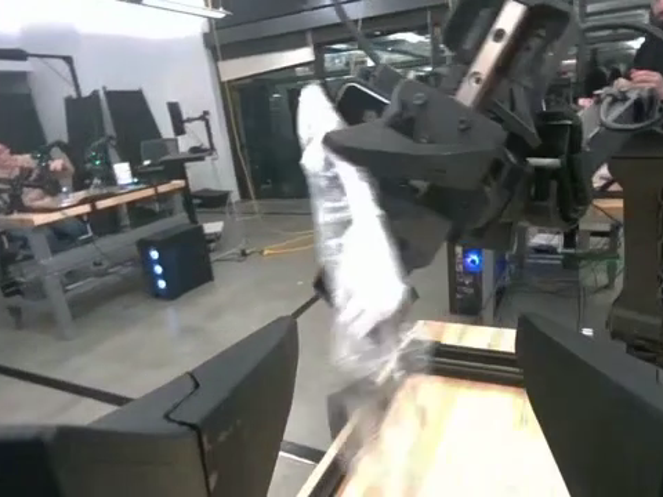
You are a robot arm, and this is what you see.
Question: The surface at (69, 202) is how far from the camera?
Answer: 10.7 feet.

Question: depth from camera for the surface at (231, 225)
Answer: 18.5 feet.

Question: Give an estimate of the distance between the surface at (61, 253) and the surface at (69, 202).
Answer: 1.2 feet.

Question: Need depth of the surface at (101, 373) from the camera.
Answer: 9.0 feet.

